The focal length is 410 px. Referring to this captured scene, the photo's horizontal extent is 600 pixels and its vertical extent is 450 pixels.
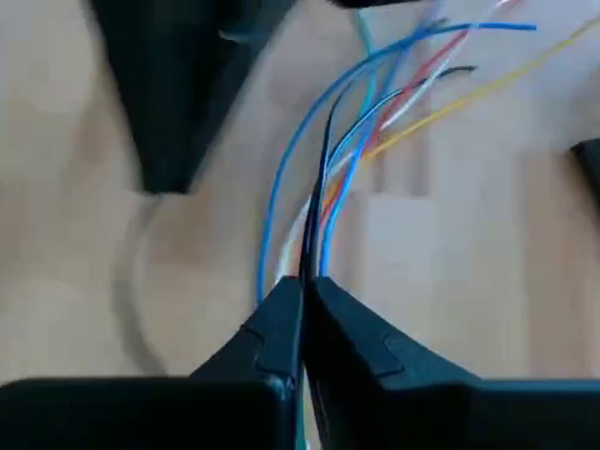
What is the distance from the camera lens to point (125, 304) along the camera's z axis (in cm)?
17.2

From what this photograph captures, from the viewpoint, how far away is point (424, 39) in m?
0.225

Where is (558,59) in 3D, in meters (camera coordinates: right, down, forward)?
(0.140, -0.090, 0.231)

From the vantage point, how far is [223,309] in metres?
0.176

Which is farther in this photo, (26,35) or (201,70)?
(26,35)

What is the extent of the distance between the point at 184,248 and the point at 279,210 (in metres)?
0.047

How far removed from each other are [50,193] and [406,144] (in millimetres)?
174

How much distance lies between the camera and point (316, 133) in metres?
0.204

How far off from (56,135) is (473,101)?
0.696 feet

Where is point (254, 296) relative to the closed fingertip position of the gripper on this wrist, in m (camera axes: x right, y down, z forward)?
(-0.022, 0.013, 0.070)

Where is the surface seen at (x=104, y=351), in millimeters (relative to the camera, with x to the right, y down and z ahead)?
(-83, 54, 166)

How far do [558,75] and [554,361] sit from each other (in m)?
0.149

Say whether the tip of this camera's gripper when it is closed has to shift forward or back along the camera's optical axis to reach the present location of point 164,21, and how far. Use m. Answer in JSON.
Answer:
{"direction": "back", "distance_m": 0.029}

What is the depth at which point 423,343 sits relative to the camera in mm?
182

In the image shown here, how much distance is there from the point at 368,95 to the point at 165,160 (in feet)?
0.475

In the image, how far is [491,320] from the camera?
18.8 centimetres

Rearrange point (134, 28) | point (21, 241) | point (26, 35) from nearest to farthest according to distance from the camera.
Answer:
point (134, 28) → point (21, 241) → point (26, 35)

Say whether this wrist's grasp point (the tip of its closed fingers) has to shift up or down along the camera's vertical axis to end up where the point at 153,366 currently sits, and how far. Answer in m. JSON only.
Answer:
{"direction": "down", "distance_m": 0.042}

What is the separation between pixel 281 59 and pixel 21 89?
134mm

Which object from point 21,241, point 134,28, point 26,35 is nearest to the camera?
point 134,28

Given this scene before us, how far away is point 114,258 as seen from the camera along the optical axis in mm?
177

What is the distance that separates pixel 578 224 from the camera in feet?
0.672

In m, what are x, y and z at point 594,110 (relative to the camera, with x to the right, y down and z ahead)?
(0.154, -0.060, 0.224)

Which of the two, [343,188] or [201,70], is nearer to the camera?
[201,70]

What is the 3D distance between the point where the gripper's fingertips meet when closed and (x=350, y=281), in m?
0.079

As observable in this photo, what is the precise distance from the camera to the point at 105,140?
191 millimetres

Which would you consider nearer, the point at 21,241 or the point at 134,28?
the point at 134,28
